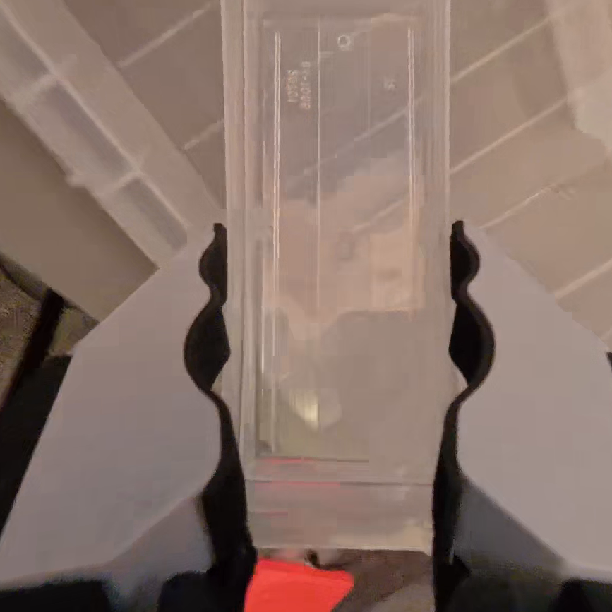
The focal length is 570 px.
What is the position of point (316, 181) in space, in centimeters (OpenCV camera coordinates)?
(0.4, -3.4, 15.0)

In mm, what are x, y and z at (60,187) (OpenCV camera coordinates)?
(-90, -45, 217)

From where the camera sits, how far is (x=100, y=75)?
0.182m

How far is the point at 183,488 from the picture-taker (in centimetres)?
7.2

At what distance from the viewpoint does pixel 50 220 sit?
223mm

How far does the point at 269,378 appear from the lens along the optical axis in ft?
0.496

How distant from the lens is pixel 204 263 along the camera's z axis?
4.56 inches

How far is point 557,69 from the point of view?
22.2 centimetres

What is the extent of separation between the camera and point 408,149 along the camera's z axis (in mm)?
146

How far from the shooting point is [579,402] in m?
0.081

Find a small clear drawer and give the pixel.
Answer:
(335,82)
